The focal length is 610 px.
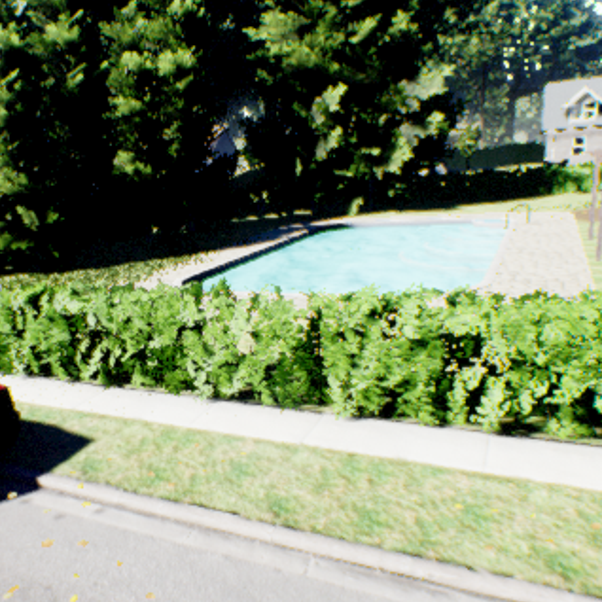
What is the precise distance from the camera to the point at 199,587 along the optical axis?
5.47m

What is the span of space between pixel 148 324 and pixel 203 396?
6.74 ft

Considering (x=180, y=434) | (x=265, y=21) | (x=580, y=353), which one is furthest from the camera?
(x=265, y=21)

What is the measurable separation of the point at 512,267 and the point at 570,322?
13.1m

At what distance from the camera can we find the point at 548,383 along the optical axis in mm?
8358

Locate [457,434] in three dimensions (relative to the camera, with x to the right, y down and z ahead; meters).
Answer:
(2.00, 1.83, 8.57)

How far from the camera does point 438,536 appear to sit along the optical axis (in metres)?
6.22

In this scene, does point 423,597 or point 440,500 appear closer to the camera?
point 423,597

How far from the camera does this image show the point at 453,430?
8.68 meters

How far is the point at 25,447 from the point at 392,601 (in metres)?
5.51

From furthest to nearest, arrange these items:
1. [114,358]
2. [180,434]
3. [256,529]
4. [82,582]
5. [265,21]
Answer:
[265,21], [114,358], [180,434], [256,529], [82,582]

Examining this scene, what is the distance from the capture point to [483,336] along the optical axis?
8.28 m

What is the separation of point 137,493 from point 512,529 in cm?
404

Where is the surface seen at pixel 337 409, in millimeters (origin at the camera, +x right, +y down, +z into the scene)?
(475, 1616, 8995)

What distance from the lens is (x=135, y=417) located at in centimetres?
920

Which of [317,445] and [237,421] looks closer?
[317,445]

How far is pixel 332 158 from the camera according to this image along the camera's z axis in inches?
1679

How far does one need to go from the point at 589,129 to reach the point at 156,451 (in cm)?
6390

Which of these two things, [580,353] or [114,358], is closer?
[580,353]

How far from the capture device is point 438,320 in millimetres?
9453

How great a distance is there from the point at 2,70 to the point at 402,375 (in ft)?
74.2

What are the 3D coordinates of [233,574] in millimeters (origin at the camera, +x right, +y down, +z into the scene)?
(-662, 2670, 5683)

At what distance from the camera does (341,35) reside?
3881 cm
